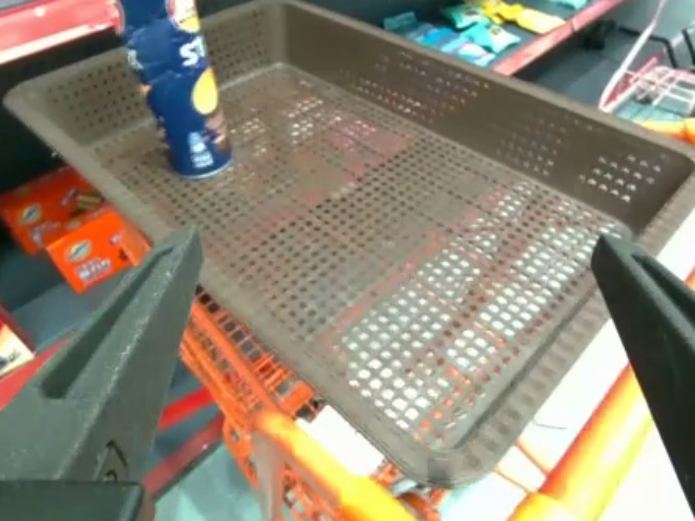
In this image, the point at column 436, row 184 is behind the point at column 156, row 38 by roughly 9.4 cm.
Measured point to point, the point at column 281, row 294 and the point at column 216, row 116 are 18.4 cm apart.
Between the point at column 436, row 184 and the point at column 277, row 85, the distance is 24.9 cm.
The point at column 156, row 38 lies at a distance from the point at column 520, row 328 of about 35.4 cm.
Taking the point at column 281, row 294 as the reference, the point at column 277, row 85 is farther away by 20.6 cm.
